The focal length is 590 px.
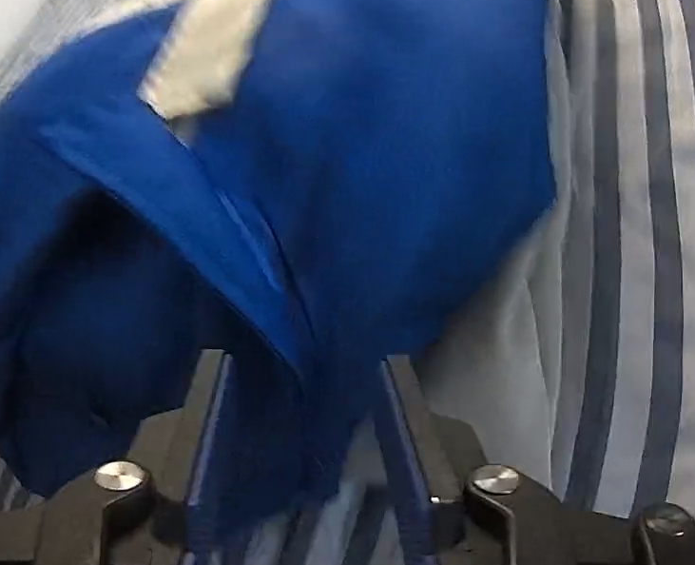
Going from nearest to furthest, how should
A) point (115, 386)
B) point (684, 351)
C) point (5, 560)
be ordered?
point (5, 560), point (684, 351), point (115, 386)

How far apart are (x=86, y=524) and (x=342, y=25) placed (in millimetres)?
198

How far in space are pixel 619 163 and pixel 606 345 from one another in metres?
0.070

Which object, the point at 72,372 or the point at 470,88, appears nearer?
the point at 470,88

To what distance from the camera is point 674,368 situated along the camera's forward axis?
16.4 cm

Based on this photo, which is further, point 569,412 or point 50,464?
point 50,464

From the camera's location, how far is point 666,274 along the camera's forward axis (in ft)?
0.581

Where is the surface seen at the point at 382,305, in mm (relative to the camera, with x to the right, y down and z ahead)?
(10, 7, 162)

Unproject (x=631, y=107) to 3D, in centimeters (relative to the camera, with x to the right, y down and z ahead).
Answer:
(11.5, -6.5, 20.7)

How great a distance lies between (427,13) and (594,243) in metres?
0.101

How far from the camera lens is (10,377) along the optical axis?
0.230m

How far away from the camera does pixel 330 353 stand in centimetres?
16.8

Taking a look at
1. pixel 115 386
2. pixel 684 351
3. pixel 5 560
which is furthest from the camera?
pixel 115 386

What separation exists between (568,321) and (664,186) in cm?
6.1

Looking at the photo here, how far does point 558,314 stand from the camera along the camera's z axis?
0.188m

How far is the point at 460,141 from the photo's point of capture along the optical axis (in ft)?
0.552

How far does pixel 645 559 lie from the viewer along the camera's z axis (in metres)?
0.065

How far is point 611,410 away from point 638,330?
1.08 inches

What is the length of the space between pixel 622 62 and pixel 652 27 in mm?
27

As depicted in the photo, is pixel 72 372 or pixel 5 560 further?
pixel 72 372

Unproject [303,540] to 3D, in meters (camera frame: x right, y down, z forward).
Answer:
(-0.014, 0.096, 0.201)

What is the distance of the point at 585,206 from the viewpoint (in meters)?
0.201

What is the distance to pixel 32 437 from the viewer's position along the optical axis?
234 millimetres
